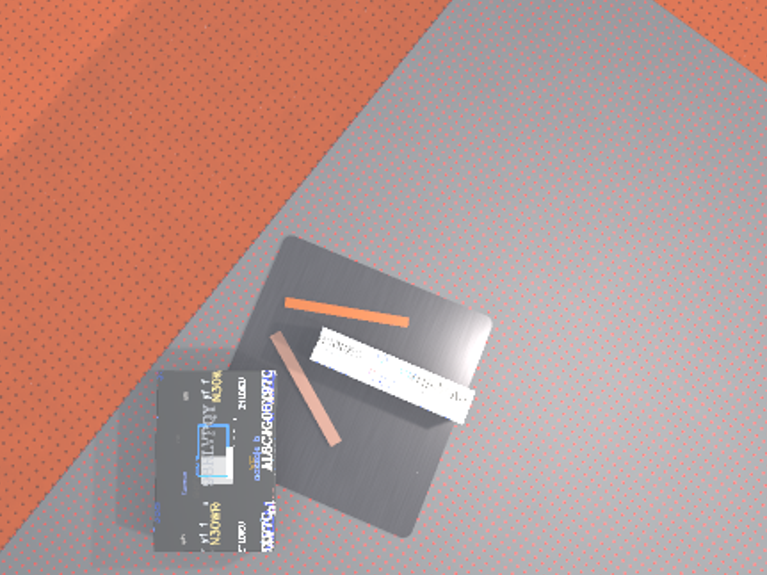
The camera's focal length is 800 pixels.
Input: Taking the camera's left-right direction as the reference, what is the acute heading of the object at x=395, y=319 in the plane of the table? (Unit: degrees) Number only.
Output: 9
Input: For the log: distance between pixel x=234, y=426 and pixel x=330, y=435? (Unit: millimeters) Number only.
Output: 136
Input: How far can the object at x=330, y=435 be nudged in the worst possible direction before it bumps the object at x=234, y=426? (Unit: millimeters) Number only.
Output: 14
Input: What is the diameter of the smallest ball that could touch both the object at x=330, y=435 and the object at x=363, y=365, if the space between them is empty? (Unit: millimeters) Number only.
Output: 16
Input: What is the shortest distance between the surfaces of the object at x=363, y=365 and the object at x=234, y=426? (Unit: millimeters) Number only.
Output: 48
